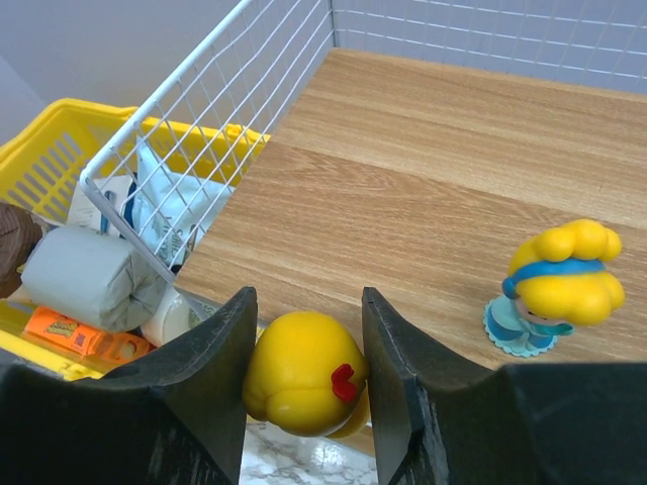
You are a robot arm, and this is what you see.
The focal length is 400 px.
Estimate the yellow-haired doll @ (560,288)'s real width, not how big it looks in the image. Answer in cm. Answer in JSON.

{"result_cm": 2.7}

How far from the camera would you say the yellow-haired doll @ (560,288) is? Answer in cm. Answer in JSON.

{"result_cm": 10.7}

